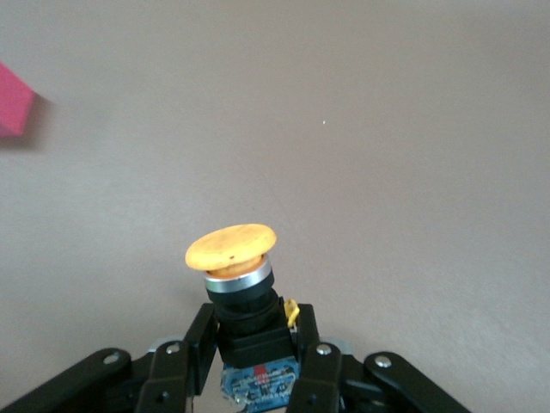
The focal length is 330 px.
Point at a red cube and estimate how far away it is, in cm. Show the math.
Position in the image: (15, 95)
Endpoints: (17, 77), (17, 135)
Apparent size = 135 - 77 = 58 px
Actual size ~ 6.1 cm
Distance = focal length * actual size / apparent size = 330 * 6.1 / 58 = 34.7 cm
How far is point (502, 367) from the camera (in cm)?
23.6
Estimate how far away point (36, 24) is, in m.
0.395
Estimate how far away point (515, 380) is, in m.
0.232
